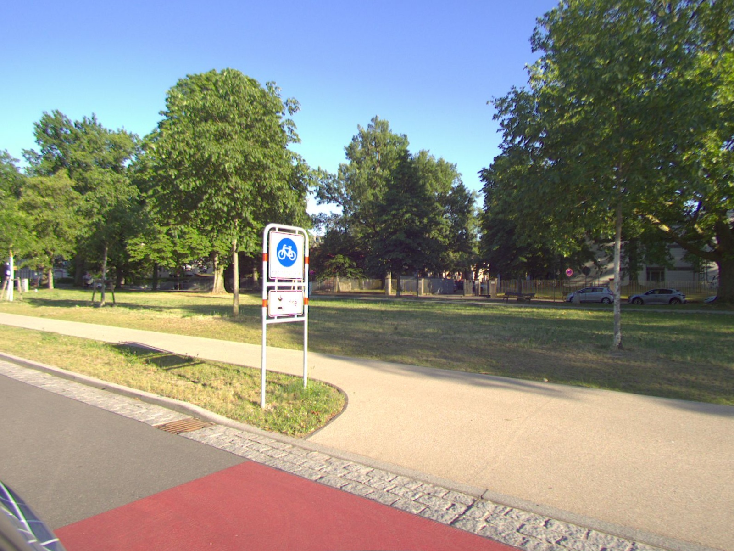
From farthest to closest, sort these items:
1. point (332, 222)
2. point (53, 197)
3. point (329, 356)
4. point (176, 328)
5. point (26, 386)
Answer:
point (332, 222) → point (53, 197) → point (176, 328) → point (329, 356) → point (26, 386)

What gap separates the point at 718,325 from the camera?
16.5m

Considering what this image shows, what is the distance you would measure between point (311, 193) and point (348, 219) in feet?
133

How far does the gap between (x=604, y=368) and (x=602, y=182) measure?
11.9 ft

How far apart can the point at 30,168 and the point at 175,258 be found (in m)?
42.2

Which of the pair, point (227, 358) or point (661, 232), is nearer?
point (227, 358)

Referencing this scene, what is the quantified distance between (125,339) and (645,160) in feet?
43.6

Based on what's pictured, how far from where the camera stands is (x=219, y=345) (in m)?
11.6

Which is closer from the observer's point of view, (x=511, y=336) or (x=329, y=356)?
(x=329, y=356)

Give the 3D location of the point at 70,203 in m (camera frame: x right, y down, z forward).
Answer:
(-32.33, -7.67, 50.61)

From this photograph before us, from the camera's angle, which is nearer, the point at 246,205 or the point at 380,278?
the point at 246,205

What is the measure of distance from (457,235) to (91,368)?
54.0 metres

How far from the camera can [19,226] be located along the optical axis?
1014 inches

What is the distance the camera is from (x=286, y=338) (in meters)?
11.7

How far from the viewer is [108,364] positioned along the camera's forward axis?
924 cm

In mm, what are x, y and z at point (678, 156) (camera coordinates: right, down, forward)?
(5410, -2006, 7841)

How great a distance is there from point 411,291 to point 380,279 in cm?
2773

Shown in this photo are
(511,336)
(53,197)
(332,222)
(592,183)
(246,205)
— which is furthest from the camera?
(332,222)

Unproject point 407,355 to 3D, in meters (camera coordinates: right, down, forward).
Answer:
(0.82, 1.56, 9.24)

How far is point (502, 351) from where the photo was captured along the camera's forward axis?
9128 millimetres

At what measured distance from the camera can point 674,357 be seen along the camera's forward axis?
8385 mm

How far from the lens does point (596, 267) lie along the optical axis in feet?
161

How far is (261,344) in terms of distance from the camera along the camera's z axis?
1134 centimetres
